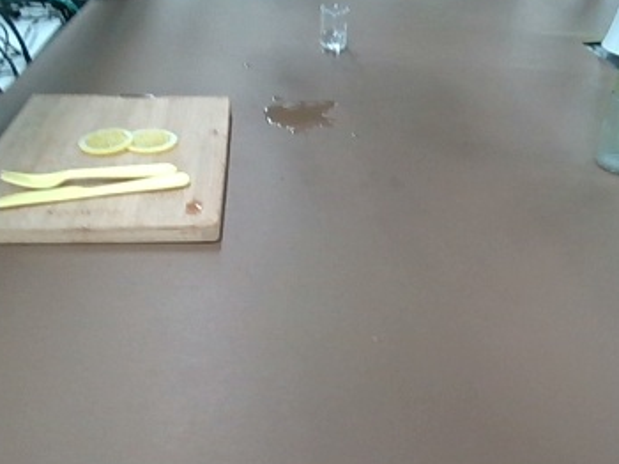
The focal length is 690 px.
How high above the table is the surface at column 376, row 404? About 0.0 inches.
